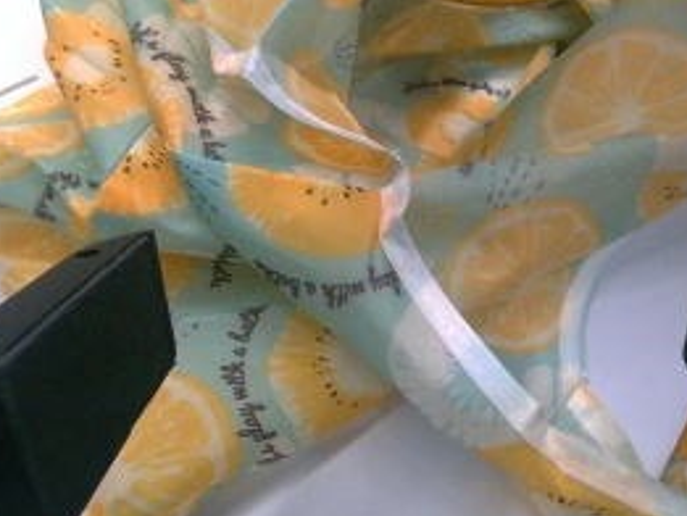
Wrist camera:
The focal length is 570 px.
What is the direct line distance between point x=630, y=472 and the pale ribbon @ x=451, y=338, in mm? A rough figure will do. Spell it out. forty-seven millimetres
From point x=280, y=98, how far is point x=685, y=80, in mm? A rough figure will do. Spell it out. one hundred eleven millimetres
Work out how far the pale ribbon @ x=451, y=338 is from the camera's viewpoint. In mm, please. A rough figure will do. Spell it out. one hundred twenty-five millimetres
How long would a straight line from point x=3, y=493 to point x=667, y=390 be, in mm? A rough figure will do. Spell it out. one hundred sixty-eight millimetres
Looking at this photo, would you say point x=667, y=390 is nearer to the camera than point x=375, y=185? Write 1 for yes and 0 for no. 0
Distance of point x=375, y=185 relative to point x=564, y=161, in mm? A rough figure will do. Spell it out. forty-nine millimetres
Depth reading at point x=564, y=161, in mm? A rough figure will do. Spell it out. one hundred forty-two millimetres
